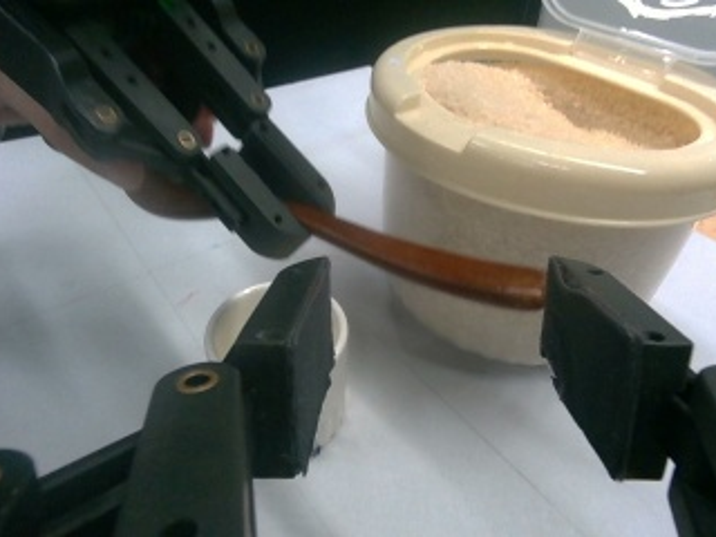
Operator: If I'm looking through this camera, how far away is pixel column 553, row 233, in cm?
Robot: 20.6 centimetres.
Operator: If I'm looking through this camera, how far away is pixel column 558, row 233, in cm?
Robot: 20.6 centimetres.
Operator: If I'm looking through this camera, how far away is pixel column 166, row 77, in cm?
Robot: 18.6 centimetres.
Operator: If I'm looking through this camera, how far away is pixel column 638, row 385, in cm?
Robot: 6.8 centimetres.
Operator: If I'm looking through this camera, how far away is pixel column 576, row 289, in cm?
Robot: 8.4 centimetres.
